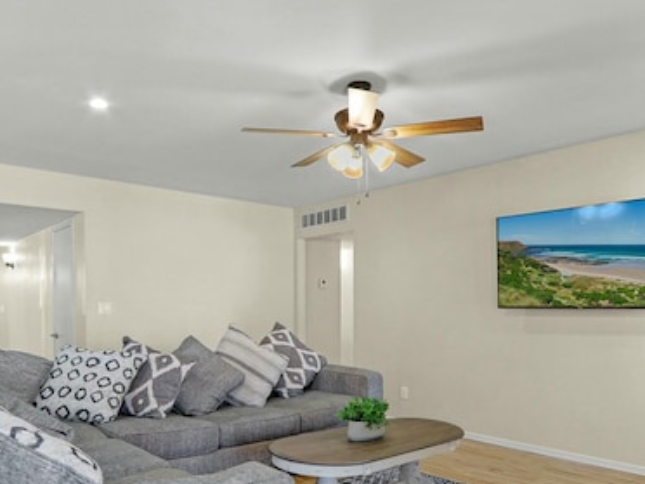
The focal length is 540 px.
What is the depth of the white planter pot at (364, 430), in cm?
291.0
